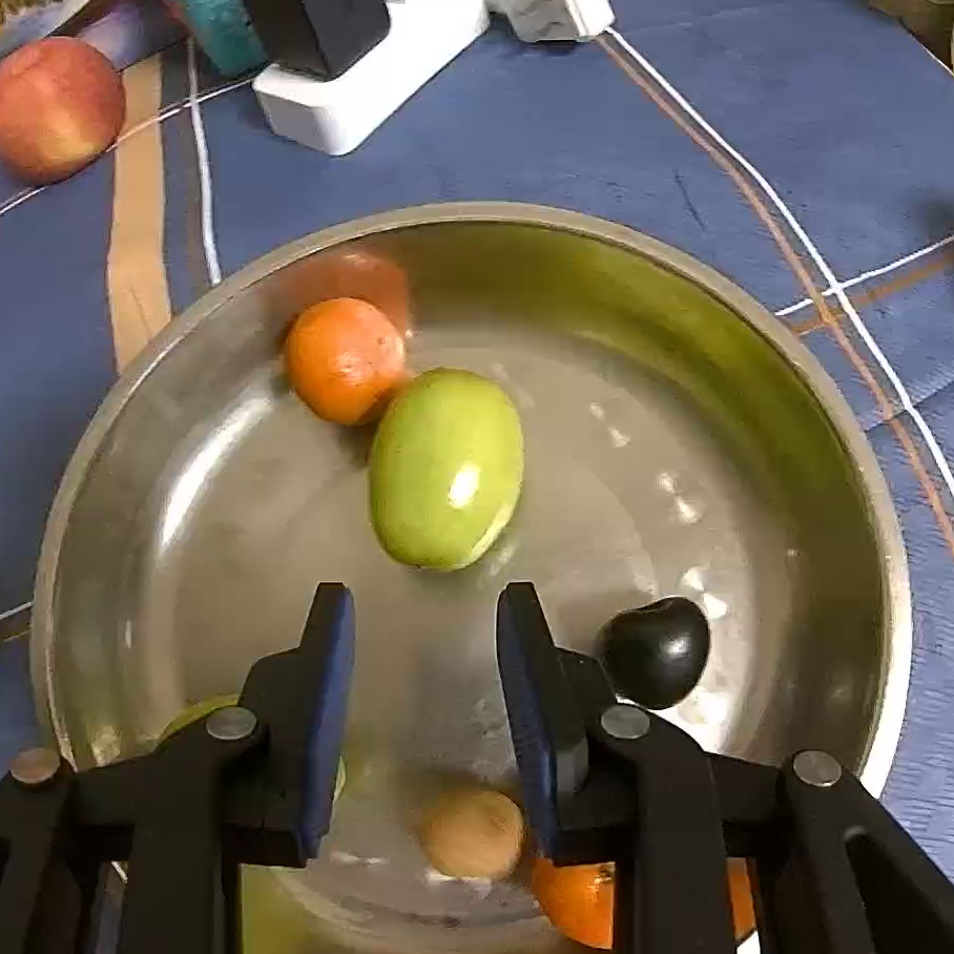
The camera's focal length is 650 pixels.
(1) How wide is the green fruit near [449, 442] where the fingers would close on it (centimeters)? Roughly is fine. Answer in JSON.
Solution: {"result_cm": 4}
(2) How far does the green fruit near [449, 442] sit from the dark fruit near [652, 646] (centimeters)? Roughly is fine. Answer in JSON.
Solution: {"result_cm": 7}
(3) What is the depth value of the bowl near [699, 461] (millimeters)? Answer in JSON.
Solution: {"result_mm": 171}
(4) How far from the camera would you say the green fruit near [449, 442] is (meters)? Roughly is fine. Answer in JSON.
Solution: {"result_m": 0.15}
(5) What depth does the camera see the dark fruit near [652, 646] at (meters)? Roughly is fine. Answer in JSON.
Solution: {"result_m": 0.14}
